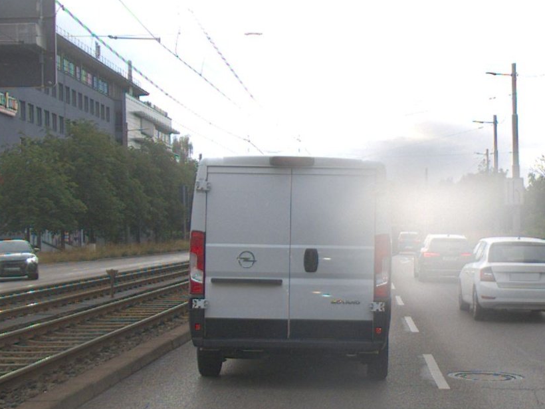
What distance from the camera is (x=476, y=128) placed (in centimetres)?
6614

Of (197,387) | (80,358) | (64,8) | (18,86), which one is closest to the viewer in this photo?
(197,387)

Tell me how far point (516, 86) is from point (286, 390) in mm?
58207

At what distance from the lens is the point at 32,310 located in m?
21.4

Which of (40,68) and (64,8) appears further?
(40,68)

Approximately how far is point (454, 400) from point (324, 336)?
1349mm

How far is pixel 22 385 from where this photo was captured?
1084cm

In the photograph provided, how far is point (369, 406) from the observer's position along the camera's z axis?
9572mm

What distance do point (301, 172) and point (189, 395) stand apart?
2.25 metres

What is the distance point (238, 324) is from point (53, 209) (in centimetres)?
6549

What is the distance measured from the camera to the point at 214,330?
9.91 m

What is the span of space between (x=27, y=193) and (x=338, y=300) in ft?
215

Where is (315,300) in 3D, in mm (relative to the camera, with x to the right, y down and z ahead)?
(398, 849, 9892)

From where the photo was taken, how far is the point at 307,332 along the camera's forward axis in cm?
987

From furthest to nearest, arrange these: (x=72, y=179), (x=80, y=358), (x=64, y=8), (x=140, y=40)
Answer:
(x=72, y=179), (x=64, y=8), (x=140, y=40), (x=80, y=358)

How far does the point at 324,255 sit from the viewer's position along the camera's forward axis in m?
9.89

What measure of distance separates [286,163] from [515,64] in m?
58.8

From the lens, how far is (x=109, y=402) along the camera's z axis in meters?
9.70

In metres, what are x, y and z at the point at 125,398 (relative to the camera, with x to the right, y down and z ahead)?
(-1.33, 1.69, 9.92)

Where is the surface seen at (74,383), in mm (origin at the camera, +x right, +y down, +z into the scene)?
(-1798, 1559, 9981)

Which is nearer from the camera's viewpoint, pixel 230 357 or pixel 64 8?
pixel 230 357

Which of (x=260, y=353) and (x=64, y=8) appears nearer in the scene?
(x=260, y=353)

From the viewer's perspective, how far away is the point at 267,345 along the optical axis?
986 cm
